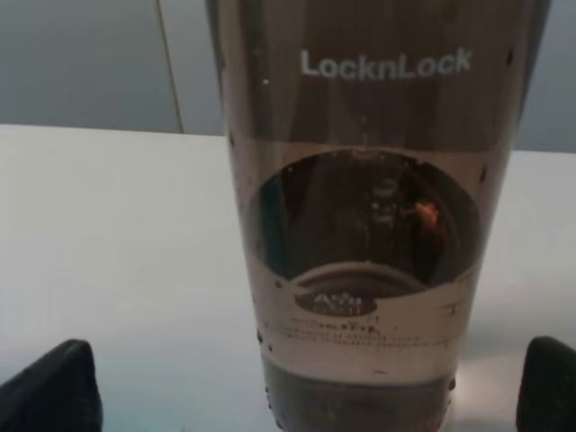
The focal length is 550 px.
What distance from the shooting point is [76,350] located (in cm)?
11.7

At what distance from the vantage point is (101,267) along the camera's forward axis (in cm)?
26.4

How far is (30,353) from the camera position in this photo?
0.738 ft

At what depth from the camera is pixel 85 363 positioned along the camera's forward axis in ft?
0.40

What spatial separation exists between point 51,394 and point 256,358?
0.12 meters

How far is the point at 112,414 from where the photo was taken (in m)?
0.20

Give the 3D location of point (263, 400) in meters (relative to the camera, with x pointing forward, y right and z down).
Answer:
(0.204, -0.010, 0.068)

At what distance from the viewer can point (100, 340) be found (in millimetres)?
231

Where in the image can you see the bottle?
(369, 225)

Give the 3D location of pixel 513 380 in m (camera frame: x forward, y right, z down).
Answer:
(0.205, 0.083, 0.060)

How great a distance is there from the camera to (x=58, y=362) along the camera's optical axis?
10.8 centimetres

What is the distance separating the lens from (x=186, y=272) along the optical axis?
0.26 meters

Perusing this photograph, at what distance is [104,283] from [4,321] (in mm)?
44
